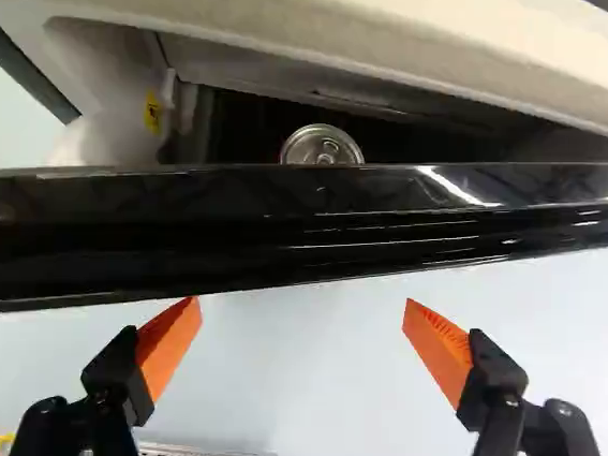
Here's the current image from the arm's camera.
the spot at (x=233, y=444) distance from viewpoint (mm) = 704
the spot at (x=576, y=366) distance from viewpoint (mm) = 926
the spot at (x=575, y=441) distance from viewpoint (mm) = 80
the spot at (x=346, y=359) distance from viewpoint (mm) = 821
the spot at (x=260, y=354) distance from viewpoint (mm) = 763
